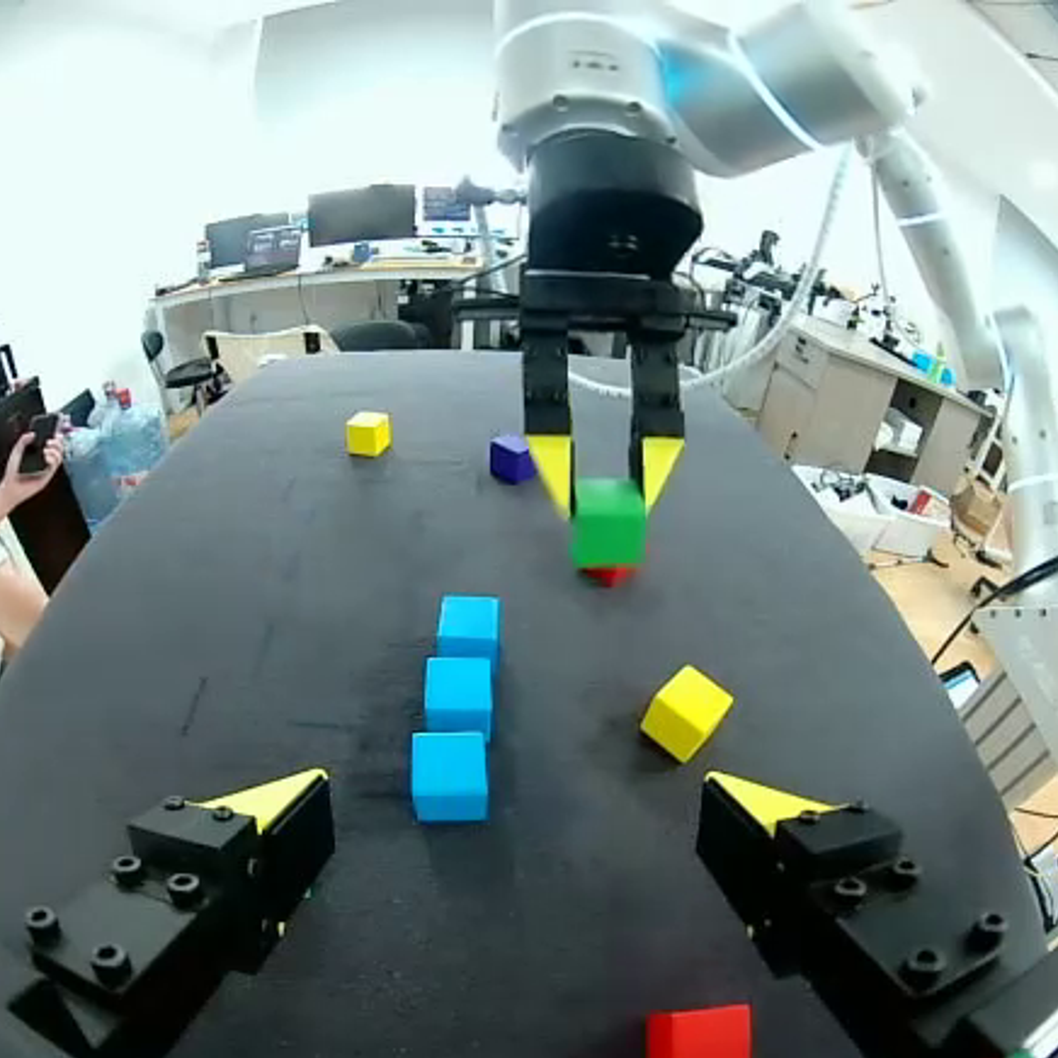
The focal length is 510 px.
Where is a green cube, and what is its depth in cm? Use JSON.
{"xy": [612, 510], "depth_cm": 21.7}
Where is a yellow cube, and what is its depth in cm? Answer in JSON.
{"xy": [680, 717], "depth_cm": 22.6}
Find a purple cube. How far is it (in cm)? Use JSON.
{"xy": [508, 450], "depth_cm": 40.6}
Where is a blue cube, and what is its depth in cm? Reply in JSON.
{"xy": [450, 787], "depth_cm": 19.4}
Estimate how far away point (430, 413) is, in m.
0.53
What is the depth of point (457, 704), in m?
0.23
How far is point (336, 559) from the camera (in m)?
0.34
